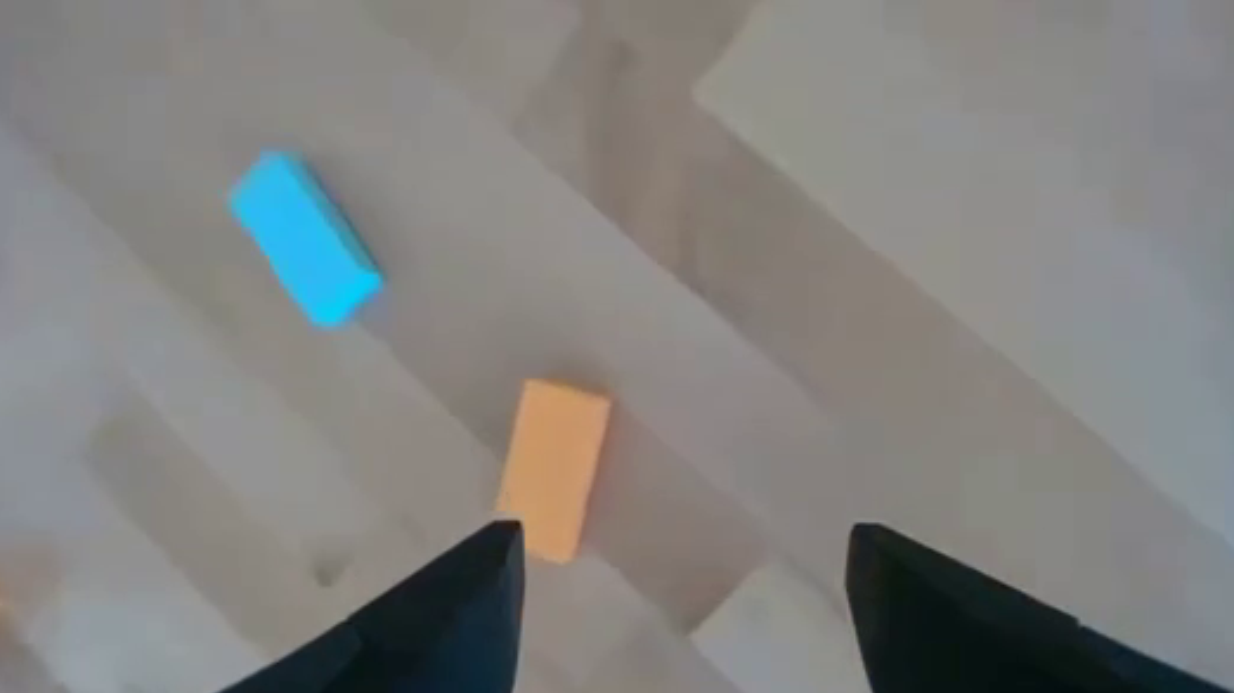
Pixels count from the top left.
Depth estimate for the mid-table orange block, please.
27.3 centimetres
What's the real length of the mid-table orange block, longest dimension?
6.2 centimetres
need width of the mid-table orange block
3.3 centimetres
